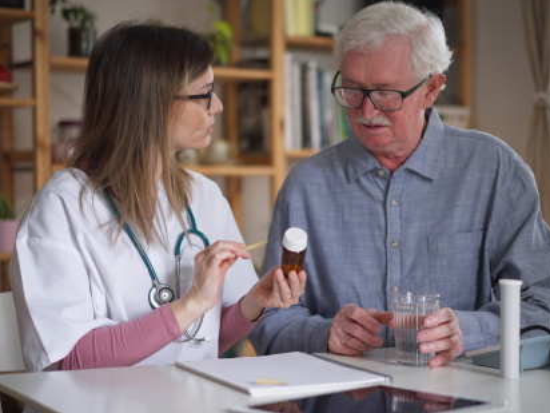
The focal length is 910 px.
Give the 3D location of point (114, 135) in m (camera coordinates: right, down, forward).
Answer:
(-0.33, -0.15, 1.89)

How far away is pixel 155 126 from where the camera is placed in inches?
73.9

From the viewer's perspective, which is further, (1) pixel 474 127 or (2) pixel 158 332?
(1) pixel 474 127

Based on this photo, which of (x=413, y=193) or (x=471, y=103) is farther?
(x=471, y=103)

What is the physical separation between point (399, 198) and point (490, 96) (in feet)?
7.08

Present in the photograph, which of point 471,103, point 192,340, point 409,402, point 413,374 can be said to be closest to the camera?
point 409,402

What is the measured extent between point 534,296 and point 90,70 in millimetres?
1050

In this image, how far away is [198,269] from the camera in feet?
5.60

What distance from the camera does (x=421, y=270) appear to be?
202 cm

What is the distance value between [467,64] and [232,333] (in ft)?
8.16

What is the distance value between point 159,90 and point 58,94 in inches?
70.5

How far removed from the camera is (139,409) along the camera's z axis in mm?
1240

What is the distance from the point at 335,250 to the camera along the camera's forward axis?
2073mm

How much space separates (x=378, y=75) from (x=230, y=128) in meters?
1.90

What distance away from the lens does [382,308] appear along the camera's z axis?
6.64ft

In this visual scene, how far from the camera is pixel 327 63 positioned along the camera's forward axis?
4.11 m

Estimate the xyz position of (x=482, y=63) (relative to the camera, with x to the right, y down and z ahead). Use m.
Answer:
(0.94, -0.65, 4.10)

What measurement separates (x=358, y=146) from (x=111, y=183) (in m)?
0.61

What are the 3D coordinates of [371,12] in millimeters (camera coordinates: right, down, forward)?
(217, -434, 2036)

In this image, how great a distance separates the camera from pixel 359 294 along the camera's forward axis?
2034 mm

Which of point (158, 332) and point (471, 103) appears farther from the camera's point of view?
point (471, 103)

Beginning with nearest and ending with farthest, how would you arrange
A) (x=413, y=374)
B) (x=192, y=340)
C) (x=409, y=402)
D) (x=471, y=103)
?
1. (x=409, y=402)
2. (x=413, y=374)
3. (x=192, y=340)
4. (x=471, y=103)

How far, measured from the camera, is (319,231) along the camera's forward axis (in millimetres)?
2103
